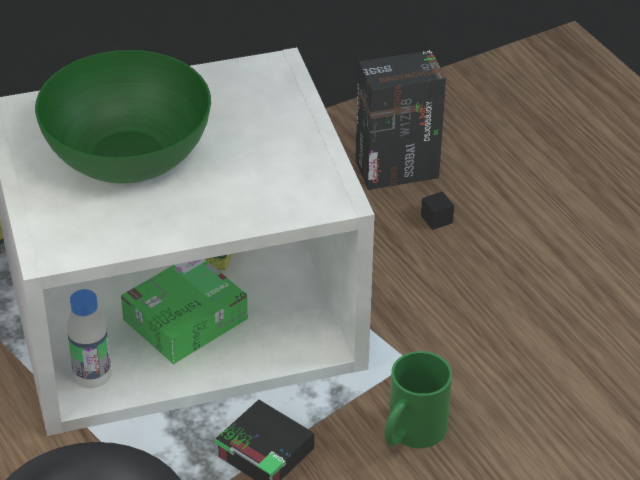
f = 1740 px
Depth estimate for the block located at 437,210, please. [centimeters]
Roughly 222 cm

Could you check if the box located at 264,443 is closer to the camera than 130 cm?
No

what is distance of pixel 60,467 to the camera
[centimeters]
Roughly 192 cm

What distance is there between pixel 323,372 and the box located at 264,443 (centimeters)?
Roughly 14 cm

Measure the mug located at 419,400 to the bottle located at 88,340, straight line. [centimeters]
Roughly 38 cm

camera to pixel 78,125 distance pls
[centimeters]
Roughly 197 cm

